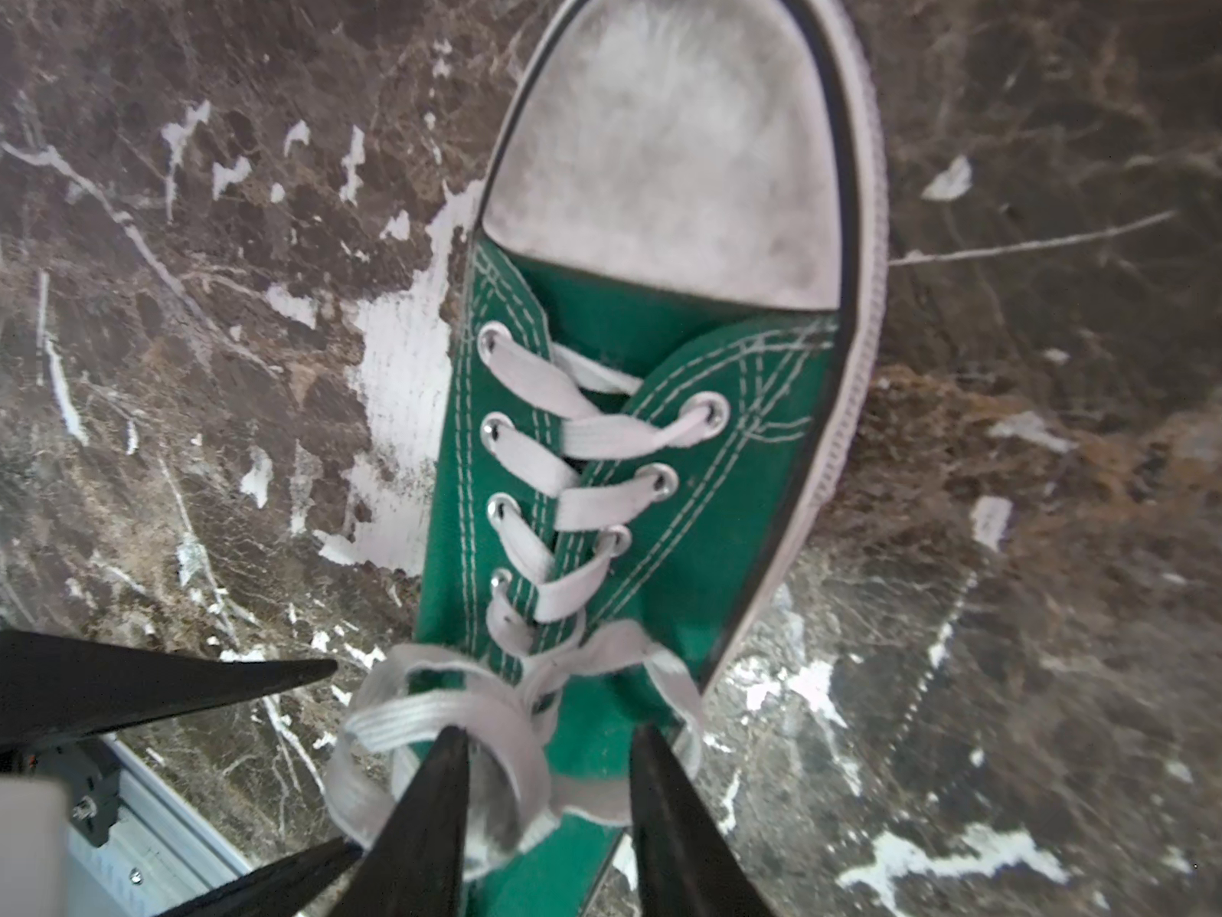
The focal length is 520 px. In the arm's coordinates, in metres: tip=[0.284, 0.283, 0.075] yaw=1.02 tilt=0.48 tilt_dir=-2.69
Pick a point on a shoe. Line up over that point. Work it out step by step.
Shoe: at (665, 355)
Spot straight below the gripper: (579, 690)
Gap right in the picture ≈ 0.014 m
Gap up in the picture ≈ 0.067 m
Picture right, in the arm's axes = (cos(yaw), sin(yaw)) = (cos(1.02), sin(1.02)) = (0.523, 0.852)
Picture up, in the arm's axes = (-sin(yaw), cos(yaw)) = (-0.852, 0.523)
Move = gap right × picture right + gap up × picture up = 0.014 × (0.523, 0.852) + 0.067 × (-0.852, 0.523) = (-0.050, 0.047) m
New position = tip + move = (0.284, 0.283) + (-0.050, 0.047) = (0.234, 0.330) m
Distance to move = √((-0.050)² + 0.047²) = 0.069 m
Already lined up (within 0.02 m)? 0.069 ≥ 0.02, so no
